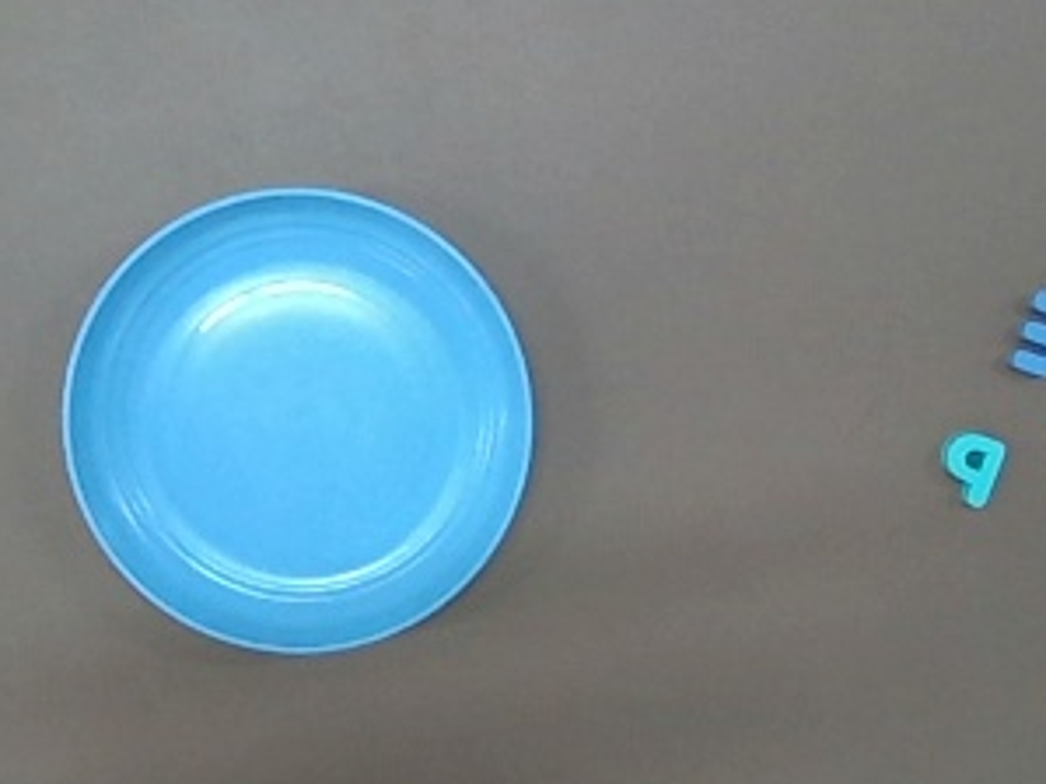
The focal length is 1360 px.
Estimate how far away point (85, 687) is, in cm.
60.7
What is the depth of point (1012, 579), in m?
0.624
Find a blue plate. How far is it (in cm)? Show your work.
Location: (295, 383)
Opposite edges: (64, 421), (529, 421)
Size in pixels = 529 − 64 = 465 px
True size ≈ 19.6 cm
Distance from the camera = focal length × true size ÷ size in pixels = 1360 × 19.6 ÷ 465 = 57.3 cm
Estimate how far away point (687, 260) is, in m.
0.597
